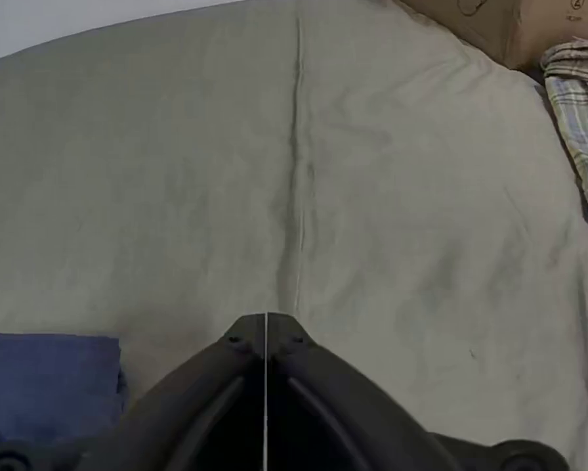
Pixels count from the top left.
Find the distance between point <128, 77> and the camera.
I'd say 56.6 centimetres.
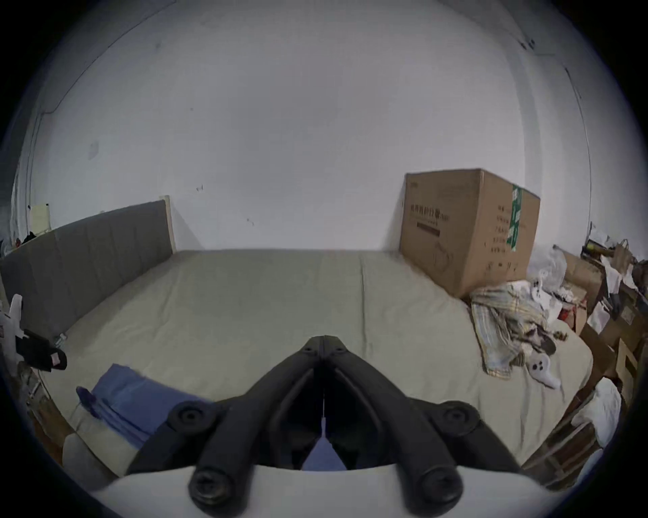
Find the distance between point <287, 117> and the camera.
I'd say 86.8 centimetres.
